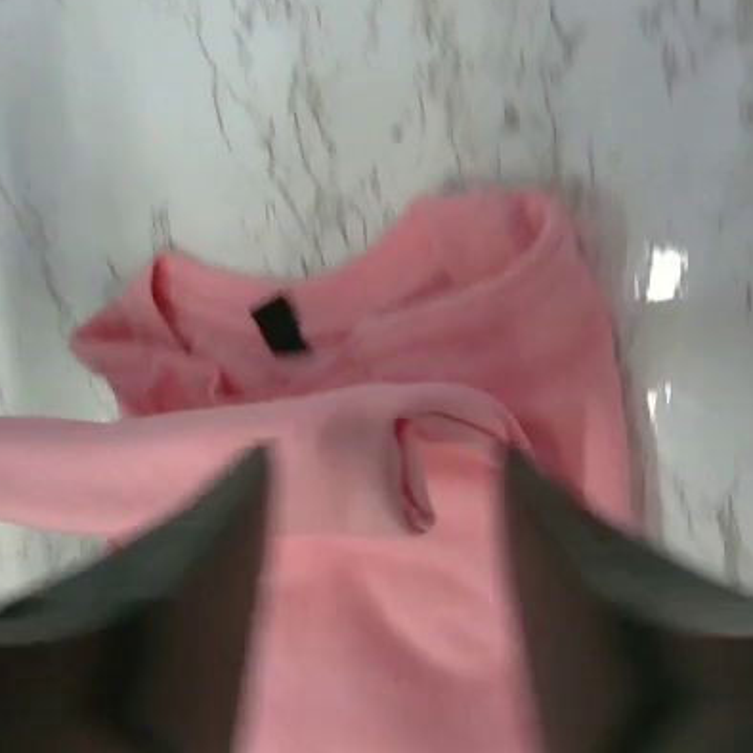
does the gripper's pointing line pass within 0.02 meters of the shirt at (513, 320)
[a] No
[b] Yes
[a]
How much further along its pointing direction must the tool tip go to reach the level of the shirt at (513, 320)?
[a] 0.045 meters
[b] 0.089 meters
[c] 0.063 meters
[a]
